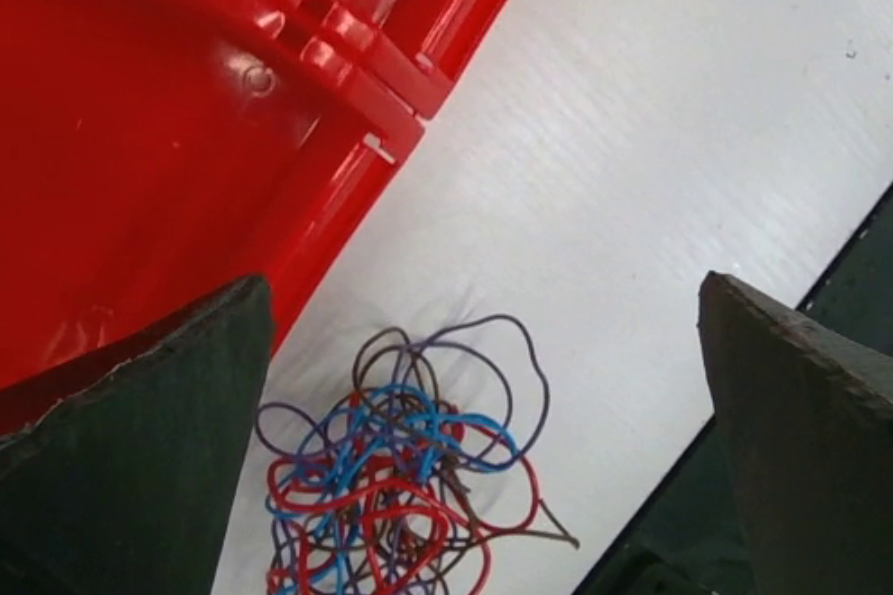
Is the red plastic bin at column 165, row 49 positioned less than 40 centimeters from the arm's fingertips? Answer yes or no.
yes
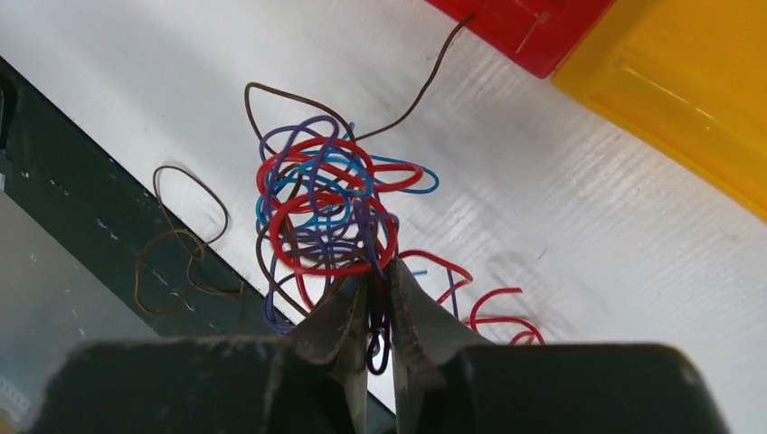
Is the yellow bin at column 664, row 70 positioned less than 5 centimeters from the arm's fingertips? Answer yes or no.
no
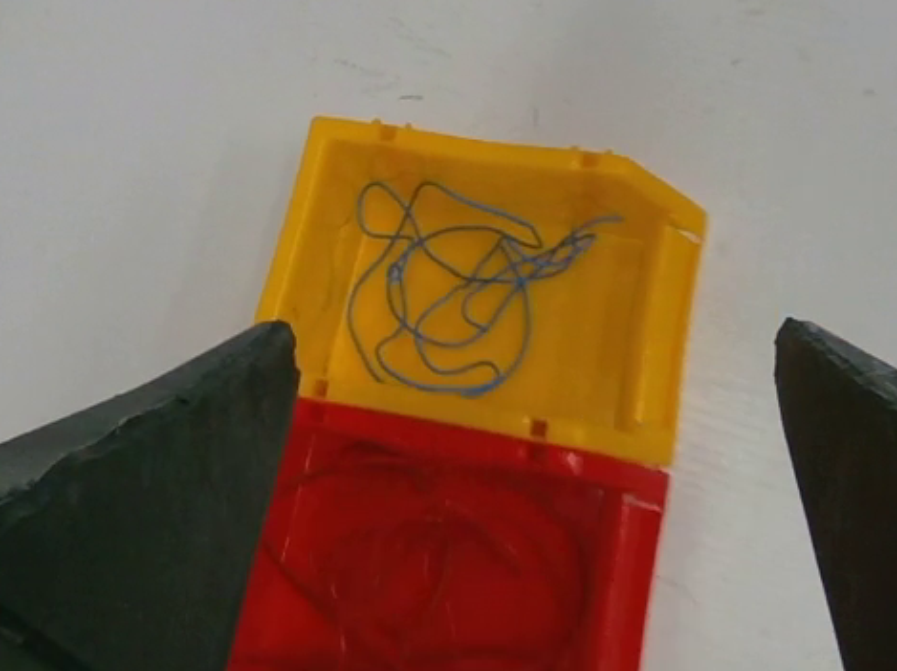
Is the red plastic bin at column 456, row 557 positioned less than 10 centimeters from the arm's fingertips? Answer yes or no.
no
